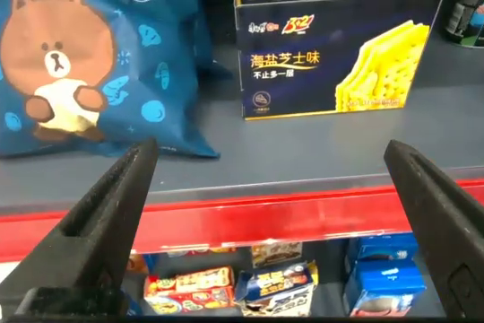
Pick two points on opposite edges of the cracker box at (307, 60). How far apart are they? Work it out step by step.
Actual span ≈ 16.5 cm
Edge pixels: (238, 60), (420, 60)
Span in pixels = 420 - 238 = 182 px
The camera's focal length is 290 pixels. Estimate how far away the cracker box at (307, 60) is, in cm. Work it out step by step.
Distance = focal length * actual span / span in pixels = 290 * 16.5 / 182 = 26.3 cm
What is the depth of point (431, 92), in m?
0.323
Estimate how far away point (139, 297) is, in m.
0.575
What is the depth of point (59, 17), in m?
0.211
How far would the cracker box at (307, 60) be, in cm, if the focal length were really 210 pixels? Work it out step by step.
Distance = focal length * actual span / span in pixels = 210 * 16.5 / 182 = 19.0 cm
